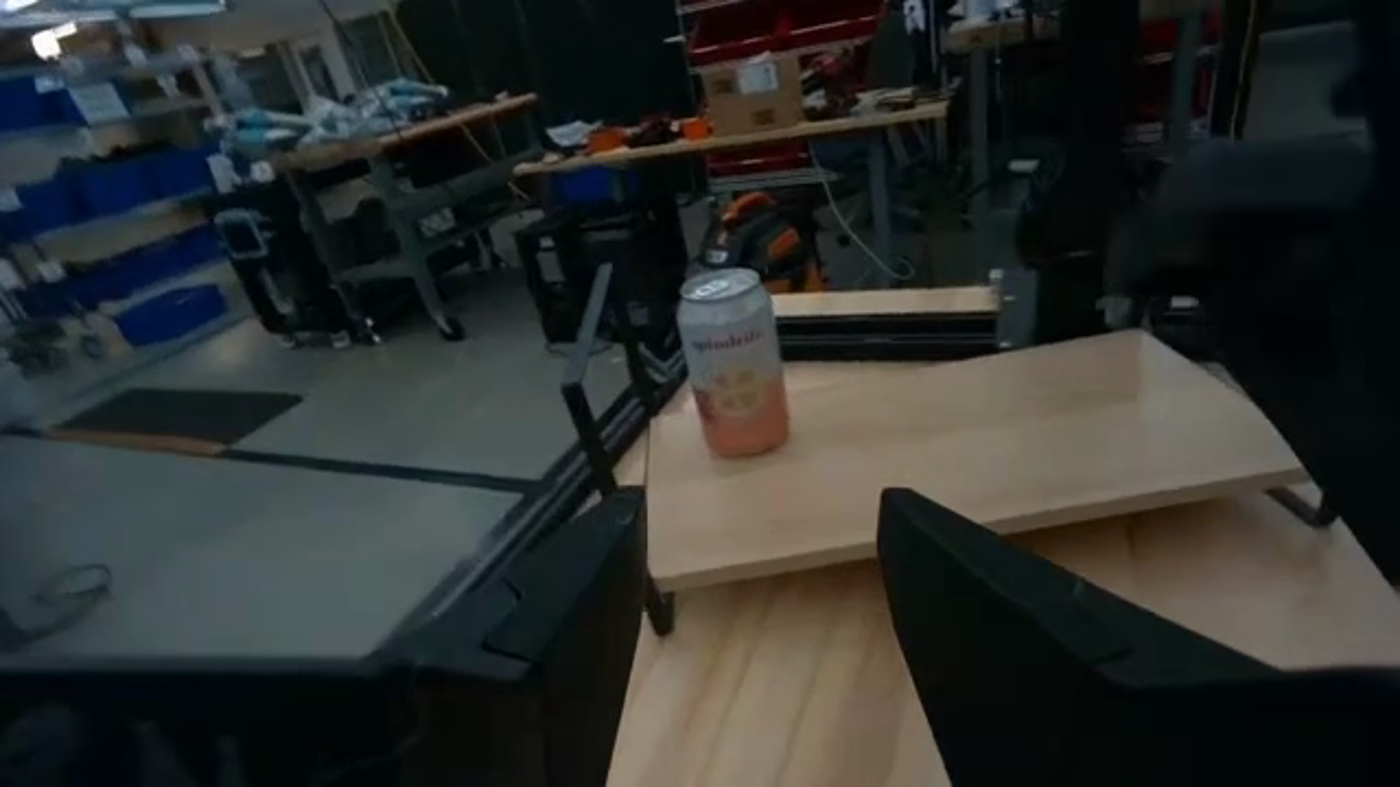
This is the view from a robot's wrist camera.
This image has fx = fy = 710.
The length of the peach can is about 13.4 centimeters.
The physical width of the peach can comes out to 6.4 centimeters.
The peach can sits 47.3 centimeters from the camera.
